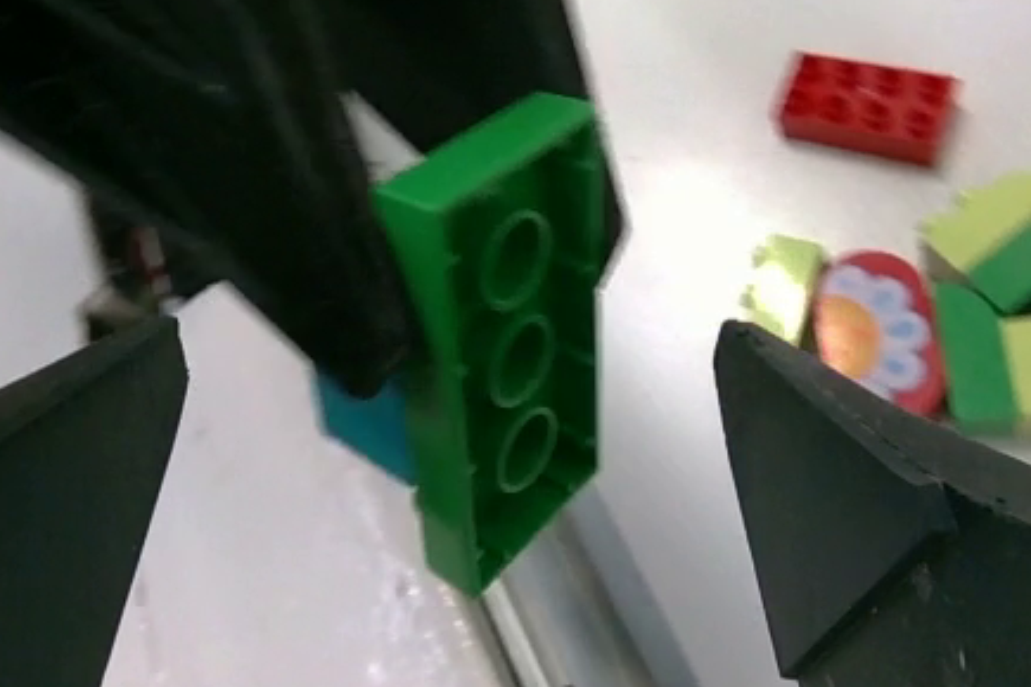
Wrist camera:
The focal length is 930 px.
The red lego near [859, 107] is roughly 3.5 centimetres across.
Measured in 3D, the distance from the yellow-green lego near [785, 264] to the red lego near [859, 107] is 7.6 centimetres.
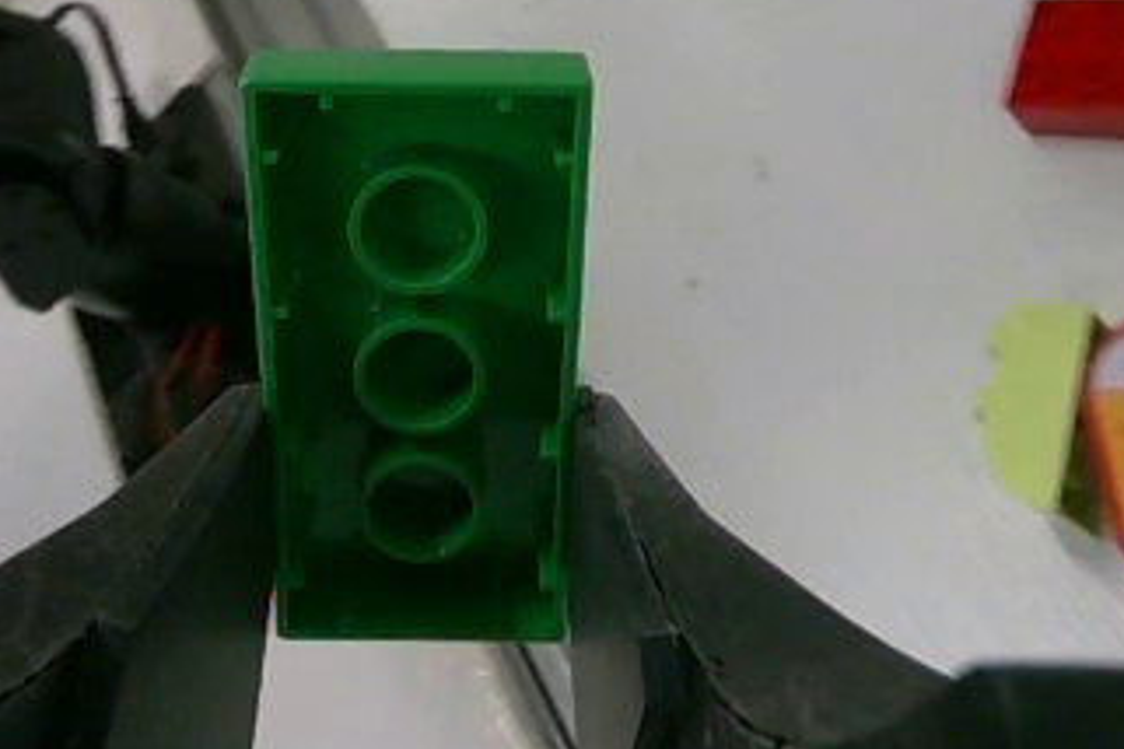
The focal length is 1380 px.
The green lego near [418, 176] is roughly 3.1 centimetres across.
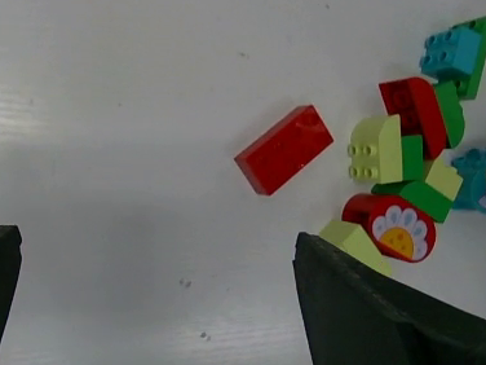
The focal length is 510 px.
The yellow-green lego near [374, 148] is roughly 3.6 centimetres across.
